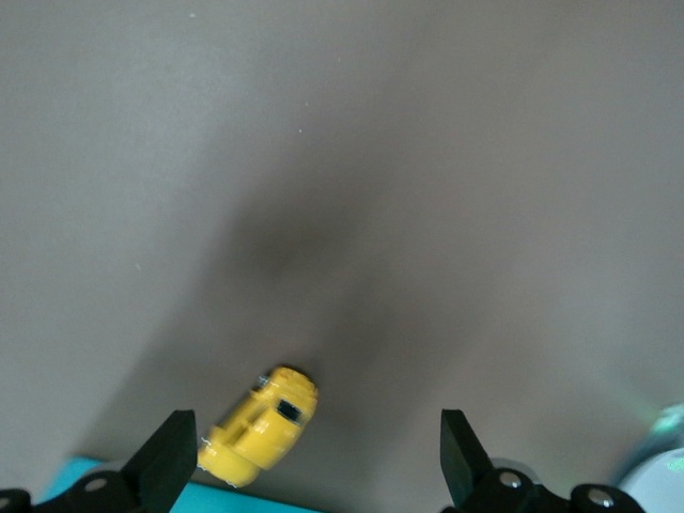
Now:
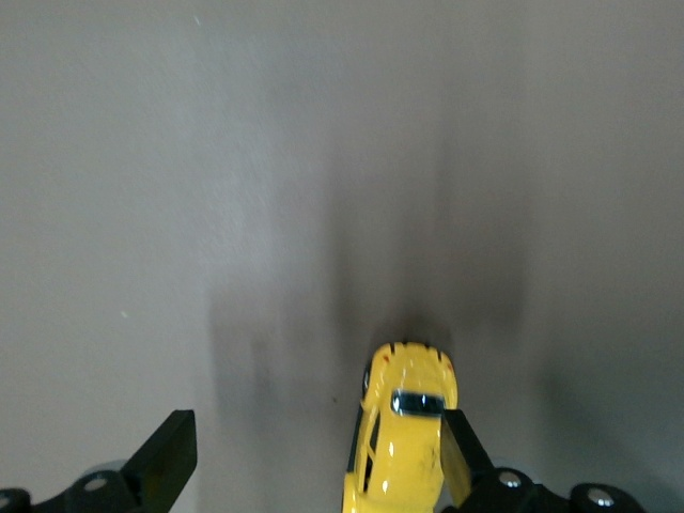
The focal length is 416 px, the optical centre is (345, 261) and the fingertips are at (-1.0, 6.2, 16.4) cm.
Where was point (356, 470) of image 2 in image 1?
[225, 428]
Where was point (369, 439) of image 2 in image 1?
[247, 416]
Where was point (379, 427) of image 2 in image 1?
[262, 415]
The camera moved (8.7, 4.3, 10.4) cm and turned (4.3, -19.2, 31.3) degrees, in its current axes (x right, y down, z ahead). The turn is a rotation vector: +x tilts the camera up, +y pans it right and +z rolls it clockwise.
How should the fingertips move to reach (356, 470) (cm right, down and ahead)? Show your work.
Same point in image 1: (225, 428)
Lens distortion: small
With the camera's turn undone = (225, 428) rotated by (-4.3, 19.2, -31.3) degrees = (475, 466)
Parallax in x = 475 - 356 = 119 px
Pixels from centre = 475 - 345 = 130 px
Depth = (focal length · move right - pixels from centre · move ahead) / parallax = (416 · 8.7 - 130 · 10.4) / 119 = (3619.2 - 1352) / 119 = 2267.2 / 119 = 19.1 cm
Right of the camera = (x - centre x) · depth / focal length = (356 - 345) · 19.1 / 416 = 0.5 cm
Down from the camera = (y - centre y) · depth / focal length = (470 - 261) · 19.1 / 416 = 9.6 cm
Offset = (right, down, depth) - fingertips = (0.5, 9.6, 19.1) - (-1.0, 6.2, 16.4) = (1.5, 3.4, 2.7) cm
Between the fingers? no
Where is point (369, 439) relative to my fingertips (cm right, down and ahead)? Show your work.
Same point in image 1: (247, 416)
Lens distortion: small
With the camera's turn undone = (247, 416) rotated by (-4.3, 19.2, -31.3) degrees = (488, 445)
Parallax in x = 488 - 369 = 119 px
Pixels from centre = 488 - 345 = 143 px
Depth = (focal length · move right - pixels from centre · move ahead) / parallax = (416 · 8.7 - 143 · 10.4) / 119 = (3619.2 - 1487.2) / 119 = 2132 / 119 = 17.9 cm
Right of the camera = (x - centre x) · depth / focal length = (369 - 345) · 17.9 / 416 = 1.0 cm
Down from the camera = (y - centre y) · depth / focal length = (439 - 261) · 17.9 / 416 = 7.7 cm
Offset = (right, down, depth) - fingertips = (1.0, 7.7, 17.9) - (-1.0, 6.2, 16.4) = (2.0, 1.5, 1.5) cm
Between the fingers? maybe
